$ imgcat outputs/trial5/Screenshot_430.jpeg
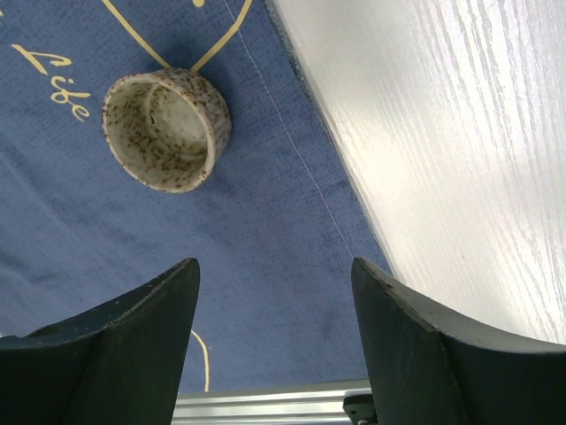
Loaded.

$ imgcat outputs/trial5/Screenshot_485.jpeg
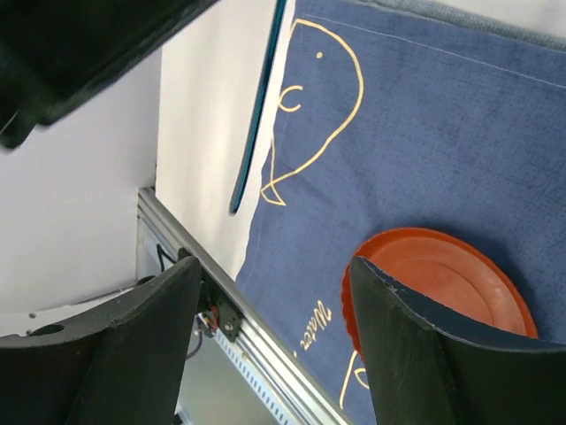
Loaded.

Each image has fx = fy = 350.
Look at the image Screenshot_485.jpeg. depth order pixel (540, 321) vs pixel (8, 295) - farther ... Pixel (8, 295)
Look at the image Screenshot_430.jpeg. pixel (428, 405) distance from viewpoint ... 74 millimeters
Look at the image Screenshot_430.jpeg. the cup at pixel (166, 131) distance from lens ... 235 millimeters
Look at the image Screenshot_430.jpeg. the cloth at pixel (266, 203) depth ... 250 millimeters
